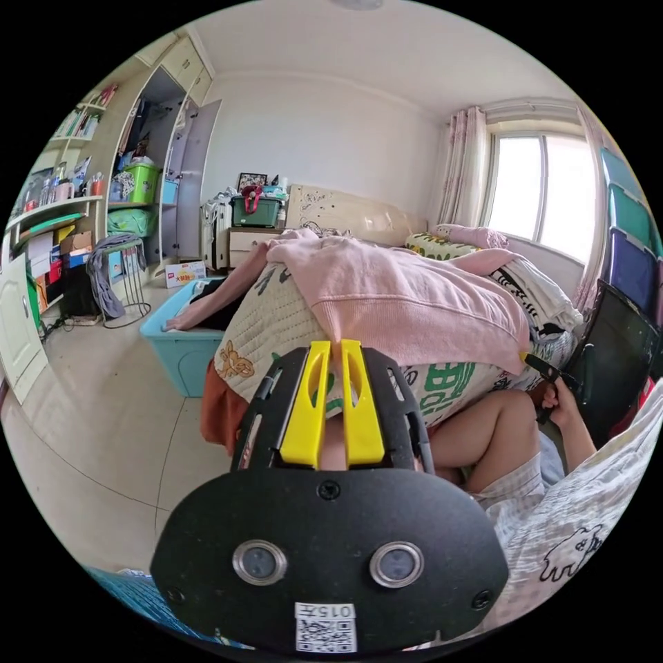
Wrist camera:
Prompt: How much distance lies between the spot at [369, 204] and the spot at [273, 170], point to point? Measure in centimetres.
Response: About 180.2 centimetres

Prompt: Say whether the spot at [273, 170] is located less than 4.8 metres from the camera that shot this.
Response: Yes

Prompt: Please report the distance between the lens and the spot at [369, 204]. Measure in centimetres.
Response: About 300.4 centimetres

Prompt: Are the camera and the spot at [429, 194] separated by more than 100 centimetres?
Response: Yes

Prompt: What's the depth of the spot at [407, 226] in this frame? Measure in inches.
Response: About 129.0 inches

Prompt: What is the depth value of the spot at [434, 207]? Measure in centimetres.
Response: About 302.0 centimetres

